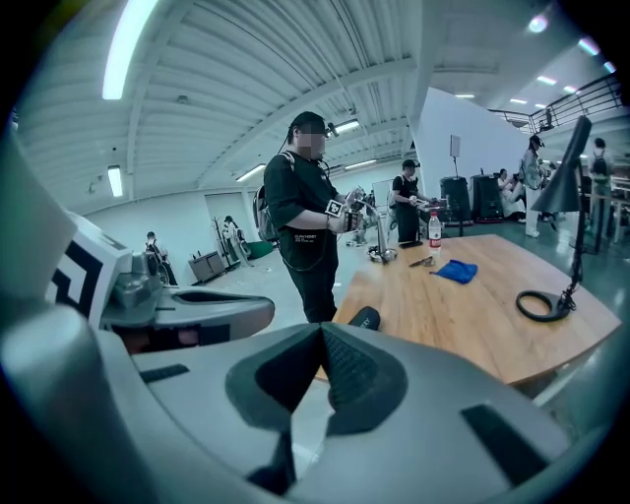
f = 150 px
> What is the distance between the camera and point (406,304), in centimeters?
42.3 cm from the camera.
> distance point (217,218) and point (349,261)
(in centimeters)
Best guess: 421.5 cm.
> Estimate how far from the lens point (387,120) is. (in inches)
It's about 104.9 in away.
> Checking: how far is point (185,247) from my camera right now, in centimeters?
It's roughly 340.3 cm from the lens.
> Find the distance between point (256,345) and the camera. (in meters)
Somewhere near 0.066 m.
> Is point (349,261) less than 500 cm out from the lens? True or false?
true
